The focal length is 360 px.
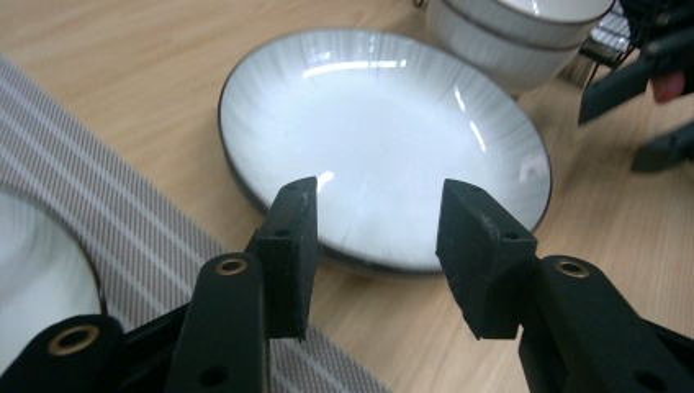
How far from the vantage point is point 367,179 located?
0.199 meters

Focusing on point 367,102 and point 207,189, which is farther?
point 367,102

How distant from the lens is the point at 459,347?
0.165 m

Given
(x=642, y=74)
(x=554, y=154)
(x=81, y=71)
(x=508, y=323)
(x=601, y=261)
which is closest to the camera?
(x=508, y=323)

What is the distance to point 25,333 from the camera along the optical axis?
5.17 inches

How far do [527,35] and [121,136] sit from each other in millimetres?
250

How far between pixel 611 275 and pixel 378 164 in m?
0.150

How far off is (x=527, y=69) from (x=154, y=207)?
0.243 m

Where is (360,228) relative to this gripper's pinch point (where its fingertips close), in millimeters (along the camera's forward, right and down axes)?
(59, -3, 8)

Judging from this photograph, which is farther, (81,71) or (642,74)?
(81,71)

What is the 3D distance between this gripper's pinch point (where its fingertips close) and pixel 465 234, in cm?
4.0

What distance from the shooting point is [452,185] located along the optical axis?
8.6 centimetres

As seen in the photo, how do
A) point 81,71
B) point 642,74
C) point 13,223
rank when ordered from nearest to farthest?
point 13,223 < point 642,74 < point 81,71

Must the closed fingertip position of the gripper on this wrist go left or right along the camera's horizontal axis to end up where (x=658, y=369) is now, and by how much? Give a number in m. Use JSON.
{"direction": "right", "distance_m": 0.031}

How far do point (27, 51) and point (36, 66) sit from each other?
1.8cm

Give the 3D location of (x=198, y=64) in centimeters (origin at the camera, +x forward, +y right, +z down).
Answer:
(25.6, -10.7, -9.6)

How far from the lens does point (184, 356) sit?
4.7 centimetres

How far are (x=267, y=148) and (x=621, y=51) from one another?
1.023 ft

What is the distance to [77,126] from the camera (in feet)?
0.669

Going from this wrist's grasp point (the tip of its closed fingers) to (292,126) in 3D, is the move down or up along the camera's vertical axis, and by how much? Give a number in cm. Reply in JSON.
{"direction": "up", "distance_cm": 4.9}

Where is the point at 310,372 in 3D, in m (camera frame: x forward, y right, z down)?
(0.148, -0.015, 0.073)

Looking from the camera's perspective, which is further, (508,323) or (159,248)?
(159,248)

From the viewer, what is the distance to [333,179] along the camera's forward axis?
0.193 m

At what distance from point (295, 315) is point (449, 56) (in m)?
0.223

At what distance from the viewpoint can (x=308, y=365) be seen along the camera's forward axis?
0.489ft

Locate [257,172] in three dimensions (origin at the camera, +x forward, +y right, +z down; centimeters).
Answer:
(17.1, -4.3, -1.2)

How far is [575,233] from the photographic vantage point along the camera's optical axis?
21.9 centimetres
